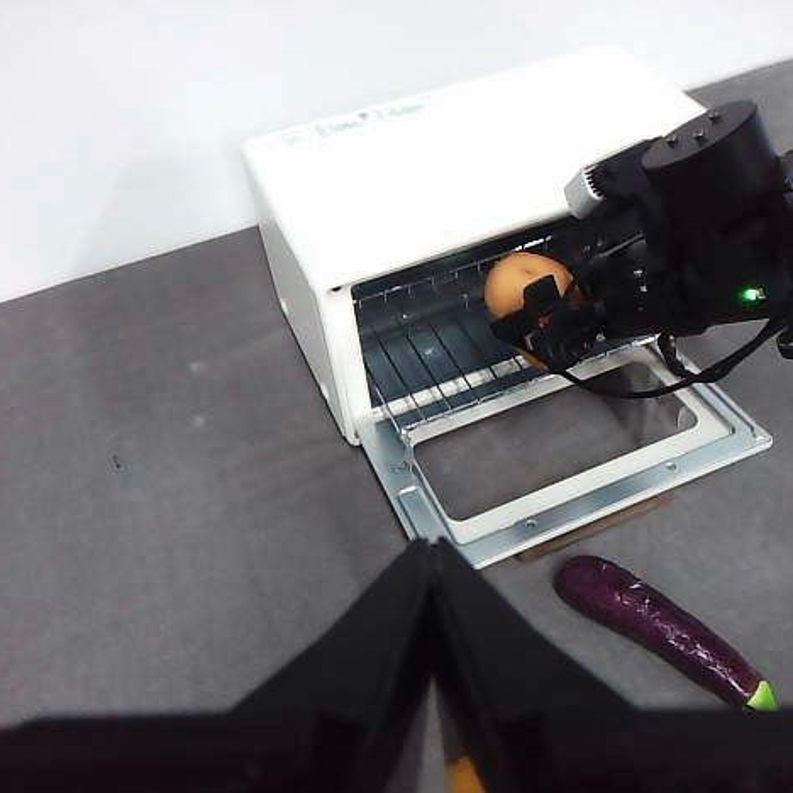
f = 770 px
Prompt: If the camera wanted to lean toward the eggplant, which way would it lean, right or left?
1) left 2) right
Response: 2) right

Prompt: If one arm comes in from the left edge of the photo and another from the right, which arm is nearer to the eggplant, right or left?
1) left 2) right
Response: 2) right

Prompt: Is 'go left' good advice for getting the gripper to the potato, judging by the camera view?
1) no 2) yes
Response: 1) no

Prompt: Reading the image line by line, starting at the top like a page of text, which of the eggplant or the potato comes later?
1) the eggplant 2) the potato
Response: 1) the eggplant

